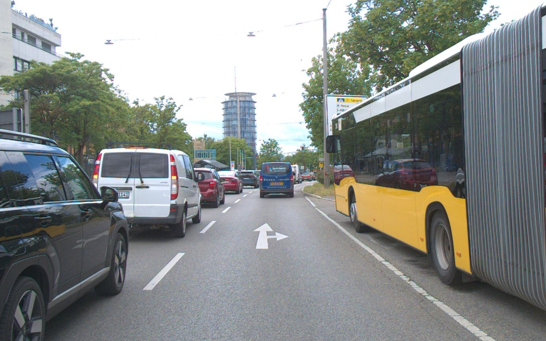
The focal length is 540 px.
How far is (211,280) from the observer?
7.62 meters

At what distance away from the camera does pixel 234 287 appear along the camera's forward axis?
718 centimetres

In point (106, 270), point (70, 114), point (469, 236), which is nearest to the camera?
point (106, 270)

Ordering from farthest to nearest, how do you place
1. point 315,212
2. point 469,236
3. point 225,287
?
point 315,212 → point 225,287 → point 469,236

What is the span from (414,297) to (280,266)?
8.82 ft

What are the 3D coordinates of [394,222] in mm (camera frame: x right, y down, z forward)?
(2153, 881, 9548)

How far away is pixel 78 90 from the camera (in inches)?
1979

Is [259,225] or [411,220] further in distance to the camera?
[259,225]

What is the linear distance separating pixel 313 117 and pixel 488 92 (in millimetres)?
30468

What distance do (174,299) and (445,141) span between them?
7004 millimetres

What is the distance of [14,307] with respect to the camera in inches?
141

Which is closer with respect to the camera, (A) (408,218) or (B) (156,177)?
(A) (408,218)

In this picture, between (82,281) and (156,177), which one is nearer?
(82,281)

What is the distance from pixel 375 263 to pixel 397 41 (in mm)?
8142

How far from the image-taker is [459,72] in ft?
20.8

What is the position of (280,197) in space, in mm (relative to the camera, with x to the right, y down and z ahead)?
(425, 1375, 29575)

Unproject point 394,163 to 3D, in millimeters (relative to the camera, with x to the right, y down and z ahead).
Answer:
(2111, -116, 9357)

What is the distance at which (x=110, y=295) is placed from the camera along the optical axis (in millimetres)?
6229

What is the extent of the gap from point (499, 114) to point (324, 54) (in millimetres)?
29511

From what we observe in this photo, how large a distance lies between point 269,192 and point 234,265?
67.2ft

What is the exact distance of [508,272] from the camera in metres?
5.46

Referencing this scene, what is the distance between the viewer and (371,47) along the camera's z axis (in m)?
17.4

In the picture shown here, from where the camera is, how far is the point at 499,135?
5509 mm
